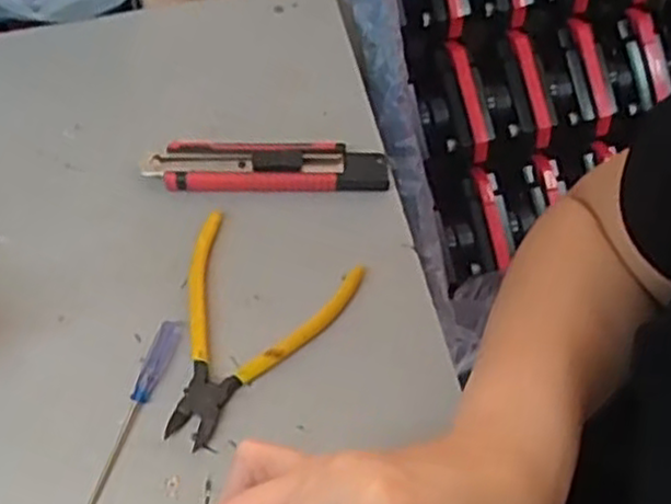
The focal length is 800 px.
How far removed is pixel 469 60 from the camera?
0.911 metres

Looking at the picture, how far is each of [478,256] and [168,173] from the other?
19.24 inches

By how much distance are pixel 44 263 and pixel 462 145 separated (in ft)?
1.741

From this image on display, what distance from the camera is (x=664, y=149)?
34.4cm

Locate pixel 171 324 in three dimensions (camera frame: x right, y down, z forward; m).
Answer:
(-0.102, 0.045, 0.503)

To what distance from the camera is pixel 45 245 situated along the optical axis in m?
0.538

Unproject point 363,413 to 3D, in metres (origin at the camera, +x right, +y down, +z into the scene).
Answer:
(0.017, 0.097, 0.484)

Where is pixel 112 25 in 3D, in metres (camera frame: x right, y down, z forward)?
(-0.174, -0.176, 0.628)

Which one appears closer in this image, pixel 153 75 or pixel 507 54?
pixel 153 75

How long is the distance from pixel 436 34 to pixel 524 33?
4.31 inches

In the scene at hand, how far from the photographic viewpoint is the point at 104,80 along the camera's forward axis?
619 mm

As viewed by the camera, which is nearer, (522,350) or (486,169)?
(522,350)

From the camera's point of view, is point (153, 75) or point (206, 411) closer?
point (206, 411)

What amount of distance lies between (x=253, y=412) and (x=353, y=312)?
0.287ft

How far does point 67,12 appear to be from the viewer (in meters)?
0.618

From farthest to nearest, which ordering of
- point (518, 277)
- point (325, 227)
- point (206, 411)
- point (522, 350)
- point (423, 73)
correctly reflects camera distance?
point (423, 73) → point (325, 227) → point (206, 411) → point (518, 277) → point (522, 350)

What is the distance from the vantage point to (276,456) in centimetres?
29.2

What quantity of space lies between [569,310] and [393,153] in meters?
0.313

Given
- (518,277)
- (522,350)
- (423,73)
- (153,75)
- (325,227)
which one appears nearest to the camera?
(522,350)

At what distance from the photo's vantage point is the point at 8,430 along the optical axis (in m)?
0.477

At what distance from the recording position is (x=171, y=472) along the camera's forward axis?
0.464 m

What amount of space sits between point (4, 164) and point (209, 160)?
0.147m

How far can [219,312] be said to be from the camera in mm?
508
